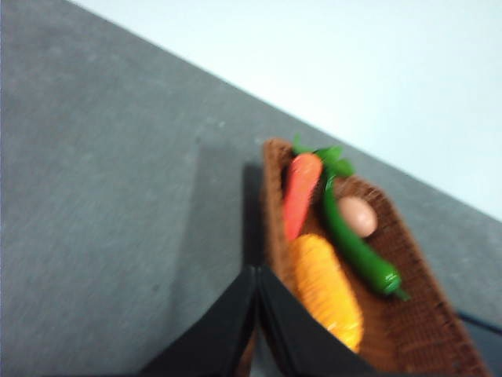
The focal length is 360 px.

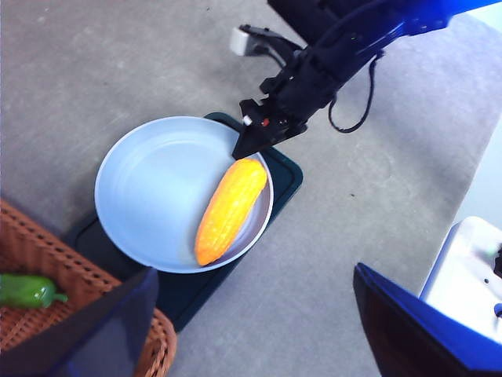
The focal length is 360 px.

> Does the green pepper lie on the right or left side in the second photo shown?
Left.
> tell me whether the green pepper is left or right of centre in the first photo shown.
Right.
